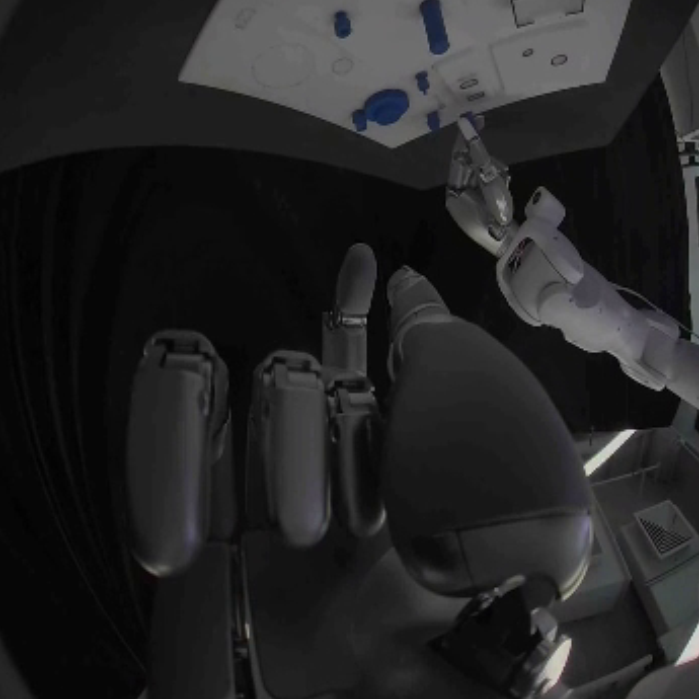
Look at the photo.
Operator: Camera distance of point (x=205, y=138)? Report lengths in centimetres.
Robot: 29.5 cm.
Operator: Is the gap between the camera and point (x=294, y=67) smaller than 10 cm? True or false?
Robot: false
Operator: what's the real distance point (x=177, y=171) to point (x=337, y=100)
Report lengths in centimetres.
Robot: 22.7 cm or so.
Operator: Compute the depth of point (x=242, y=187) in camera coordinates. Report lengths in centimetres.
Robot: Depth: 36.8 cm.
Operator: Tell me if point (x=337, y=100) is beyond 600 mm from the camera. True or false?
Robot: false
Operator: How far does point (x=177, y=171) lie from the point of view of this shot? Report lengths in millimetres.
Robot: It's about 301 mm away.
